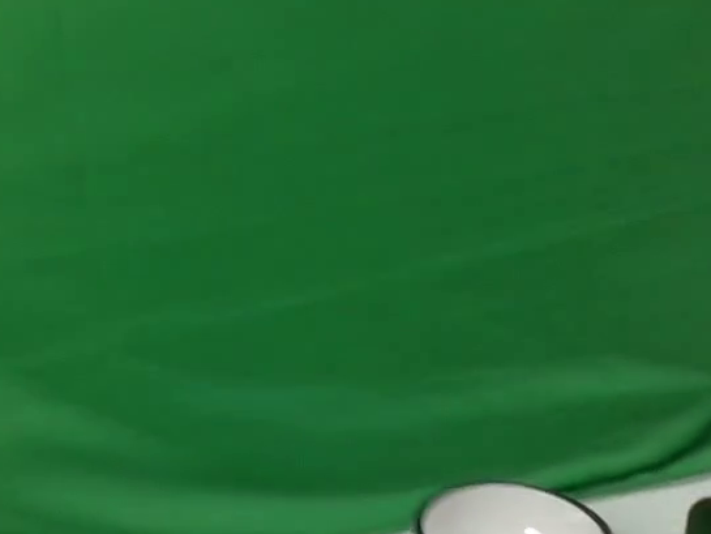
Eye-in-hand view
Q1. Depth reading at point <270, 125> in mm? Number only.
A1. 612

Q2. How far is point <416, 114> from where the picture was taken in mm? Number only.
A2. 653

Q3. Q: distance between point <38, 187> and point <542, 223> in mm? Number only.
A3. 311

